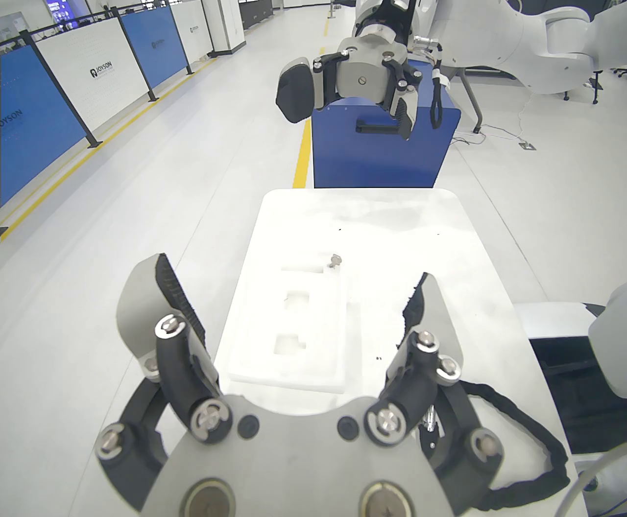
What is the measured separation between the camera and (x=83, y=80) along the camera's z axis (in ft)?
7.957

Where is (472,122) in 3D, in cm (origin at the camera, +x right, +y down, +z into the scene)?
(176.3, -143.7, 227.6)

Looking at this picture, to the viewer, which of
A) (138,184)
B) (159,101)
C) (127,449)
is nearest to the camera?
(127,449)

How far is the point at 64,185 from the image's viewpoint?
2148mm

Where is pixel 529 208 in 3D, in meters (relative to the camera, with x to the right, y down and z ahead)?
(1.568, -0.369, 1.506)

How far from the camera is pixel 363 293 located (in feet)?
1.687

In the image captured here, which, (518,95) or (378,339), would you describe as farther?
(518,95)

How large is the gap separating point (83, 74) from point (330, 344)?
397.0 centimetres

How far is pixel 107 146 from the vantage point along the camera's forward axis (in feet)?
8.502

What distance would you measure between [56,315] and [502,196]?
297.3cm

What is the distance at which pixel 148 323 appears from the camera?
0.279 ft

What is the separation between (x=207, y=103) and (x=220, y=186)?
6.980 feet

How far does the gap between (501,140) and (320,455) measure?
9.665 feet

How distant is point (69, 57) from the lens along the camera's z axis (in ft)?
7.270

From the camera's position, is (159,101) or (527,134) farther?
(159,101)

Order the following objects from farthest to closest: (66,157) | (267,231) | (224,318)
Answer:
1. (66,157)
2. (224,318)
3. (267,231)

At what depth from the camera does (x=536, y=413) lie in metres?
0.341

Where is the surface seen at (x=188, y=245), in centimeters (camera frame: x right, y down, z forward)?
(-71.5, -11.1, 149.9)

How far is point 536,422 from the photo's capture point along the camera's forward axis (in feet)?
1.040

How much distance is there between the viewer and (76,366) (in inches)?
42.22

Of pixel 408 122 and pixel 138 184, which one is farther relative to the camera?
pixel 138 184

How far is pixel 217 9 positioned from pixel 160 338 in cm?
675.4

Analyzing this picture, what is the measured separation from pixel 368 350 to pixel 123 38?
15.224ft
